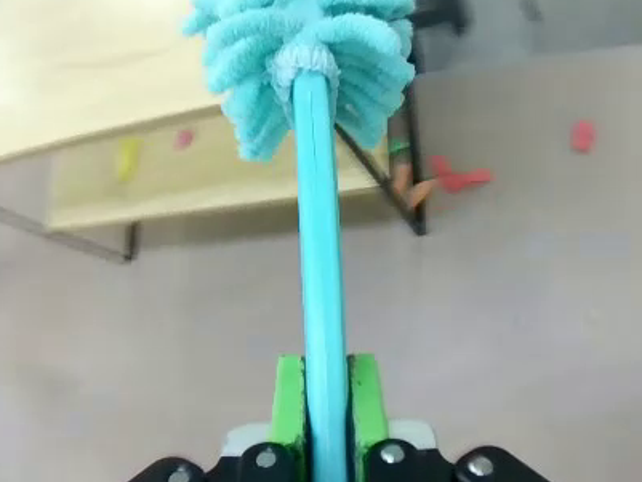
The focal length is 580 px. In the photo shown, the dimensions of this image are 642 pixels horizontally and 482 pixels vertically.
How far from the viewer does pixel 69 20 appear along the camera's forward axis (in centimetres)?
42.2

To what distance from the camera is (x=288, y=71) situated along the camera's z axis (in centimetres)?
14.1

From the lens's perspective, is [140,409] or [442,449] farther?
[140,409]

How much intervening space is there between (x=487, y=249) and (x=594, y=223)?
123 millimetres

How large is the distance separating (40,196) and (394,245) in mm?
577

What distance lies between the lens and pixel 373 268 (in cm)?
65.1

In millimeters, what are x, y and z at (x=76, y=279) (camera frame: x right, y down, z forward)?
(-357, 58, 793)

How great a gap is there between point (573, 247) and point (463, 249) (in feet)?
0.400

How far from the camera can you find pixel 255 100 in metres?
0.153

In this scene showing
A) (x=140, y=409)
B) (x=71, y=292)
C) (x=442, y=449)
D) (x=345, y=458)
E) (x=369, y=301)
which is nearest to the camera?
(x=345, y=458)

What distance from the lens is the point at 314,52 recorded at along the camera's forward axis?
140 mm

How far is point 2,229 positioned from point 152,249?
330mm

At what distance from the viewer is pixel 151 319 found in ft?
2.408

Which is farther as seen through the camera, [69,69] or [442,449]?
[442,449]

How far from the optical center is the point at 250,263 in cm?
70.4

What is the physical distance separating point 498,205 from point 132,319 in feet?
1.601

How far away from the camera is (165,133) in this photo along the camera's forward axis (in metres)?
0.591

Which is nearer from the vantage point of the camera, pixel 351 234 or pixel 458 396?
pixel 458 396

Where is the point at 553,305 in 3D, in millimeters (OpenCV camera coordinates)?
(245, 69, 575)

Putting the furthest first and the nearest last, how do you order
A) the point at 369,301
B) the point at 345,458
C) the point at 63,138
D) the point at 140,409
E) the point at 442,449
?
the point at 140,409, the point at 369,301, the point at 442,449, the point at 63,138, the point at 345,458

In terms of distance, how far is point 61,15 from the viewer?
427 mm

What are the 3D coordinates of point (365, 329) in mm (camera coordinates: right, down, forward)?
(50, 98, 638)

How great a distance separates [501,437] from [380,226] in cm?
27.1
